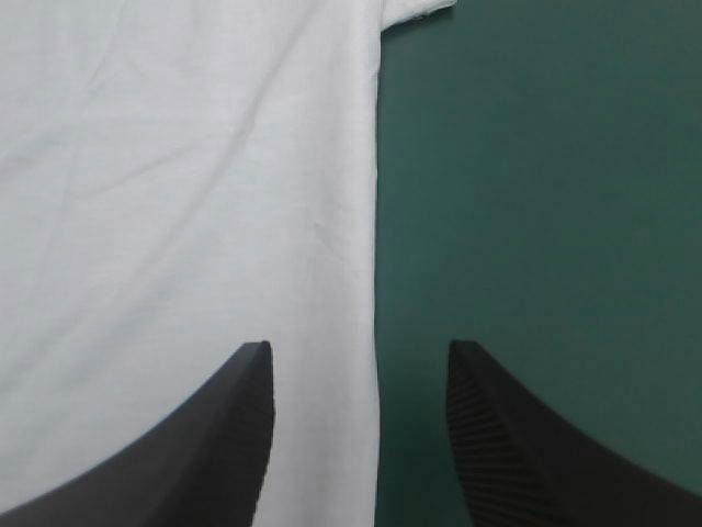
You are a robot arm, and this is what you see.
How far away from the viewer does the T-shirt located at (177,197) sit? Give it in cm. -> 22.2 centimetres
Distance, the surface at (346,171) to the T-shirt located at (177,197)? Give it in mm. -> 70 millimetres
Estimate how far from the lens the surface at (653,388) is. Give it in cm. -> 20.1 centimetres
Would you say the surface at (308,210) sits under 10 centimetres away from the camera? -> no
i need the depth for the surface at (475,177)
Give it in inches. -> 9.1 inches
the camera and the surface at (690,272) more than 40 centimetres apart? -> no
